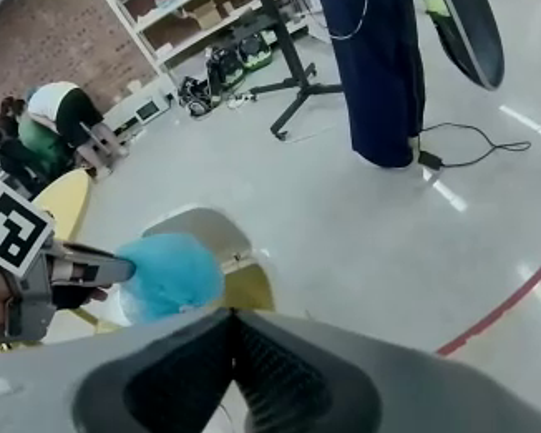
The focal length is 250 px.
[request] Check whether the distance from the camera to the point at (193, 75) exceeds 3.9 feet.
[reply] Yep
[request] Estimate how far the point at (85, 284) lies from the point at (395, 170) in the physical scene. Answer in feet.
[reply] 3.8
[request] Nearer to camera: the point at (395, 170), or the point at (10, 204)?
[reply] point at (10, 204)
[request] How far is the point at (319, 75) from where the picture was taken? Answer in feet.
[reply] 6.0
[request] closer to camera: the point at (85, 284) or the point at (186, 4)?
[reply] point at (85, 284)
